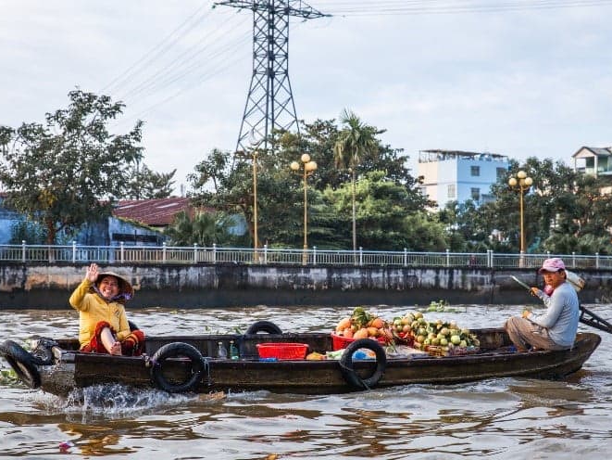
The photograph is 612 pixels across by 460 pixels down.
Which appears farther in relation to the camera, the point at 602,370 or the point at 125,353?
the point at 602,370

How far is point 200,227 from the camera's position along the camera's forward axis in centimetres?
4160

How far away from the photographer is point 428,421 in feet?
35.1

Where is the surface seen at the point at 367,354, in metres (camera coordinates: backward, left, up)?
(-12.76, -0.83, -1.69)

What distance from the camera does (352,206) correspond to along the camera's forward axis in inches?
1931

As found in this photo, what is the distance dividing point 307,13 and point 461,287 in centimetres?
2446

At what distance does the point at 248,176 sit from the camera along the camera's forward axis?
147ft

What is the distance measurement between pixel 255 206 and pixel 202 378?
27.2m

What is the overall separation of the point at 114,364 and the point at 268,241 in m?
35.0

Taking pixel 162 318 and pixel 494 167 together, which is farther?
pixel 494 167

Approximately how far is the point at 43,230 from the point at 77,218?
3.89 meters

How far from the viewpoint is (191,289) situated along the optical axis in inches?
1318

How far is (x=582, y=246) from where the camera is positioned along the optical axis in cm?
5097

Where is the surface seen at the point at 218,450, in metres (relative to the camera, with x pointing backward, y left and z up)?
(-9.03, 0.84, -2.11)

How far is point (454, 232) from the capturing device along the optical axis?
60.0 metres

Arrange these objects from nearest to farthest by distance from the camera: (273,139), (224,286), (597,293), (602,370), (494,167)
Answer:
(602,370) < (224,286) < (597,293) < (273,139) < (494,167)

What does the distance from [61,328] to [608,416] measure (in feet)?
48.9

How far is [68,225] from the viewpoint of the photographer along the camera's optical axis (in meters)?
39.5

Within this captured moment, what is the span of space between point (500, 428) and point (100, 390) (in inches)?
182

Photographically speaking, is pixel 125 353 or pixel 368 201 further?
pixel 368 201

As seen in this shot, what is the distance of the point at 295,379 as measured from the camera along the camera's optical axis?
1215 centimetres

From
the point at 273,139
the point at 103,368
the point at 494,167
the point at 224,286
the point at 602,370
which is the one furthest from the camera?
the point at 494,167

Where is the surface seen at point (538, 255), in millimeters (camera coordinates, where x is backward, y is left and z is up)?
(-43135, -10648, -1167)
